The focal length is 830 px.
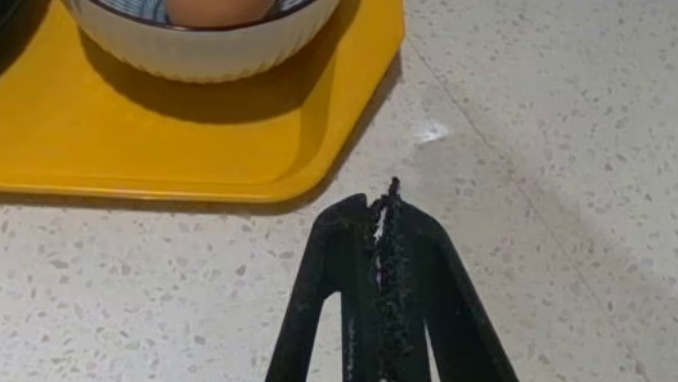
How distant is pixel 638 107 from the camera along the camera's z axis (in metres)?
0.353

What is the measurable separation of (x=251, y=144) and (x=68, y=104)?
7.2 centimetres

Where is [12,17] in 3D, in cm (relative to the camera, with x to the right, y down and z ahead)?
(-12.5, -6.6, 31.8)

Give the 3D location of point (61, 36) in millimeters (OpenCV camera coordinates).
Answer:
(-112, -61, 335)

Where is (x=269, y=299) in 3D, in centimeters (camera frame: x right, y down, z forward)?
(-2.4, 3.8, 28.5)

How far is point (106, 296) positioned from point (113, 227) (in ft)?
0.090

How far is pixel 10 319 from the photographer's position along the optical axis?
10.58 inches

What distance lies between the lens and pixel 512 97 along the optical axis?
348 mm

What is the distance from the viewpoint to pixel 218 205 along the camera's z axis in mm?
302

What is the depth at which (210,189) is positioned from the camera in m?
0.291

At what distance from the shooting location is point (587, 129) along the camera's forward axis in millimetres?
344

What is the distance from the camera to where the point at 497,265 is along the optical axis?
0.303 meters

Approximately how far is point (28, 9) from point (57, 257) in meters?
0.116

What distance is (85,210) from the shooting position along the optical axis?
0.965 ft

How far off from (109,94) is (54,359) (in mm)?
110

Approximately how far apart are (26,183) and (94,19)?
6.2 cm

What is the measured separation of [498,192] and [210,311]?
0.119 meters

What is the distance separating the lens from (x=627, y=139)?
343mm
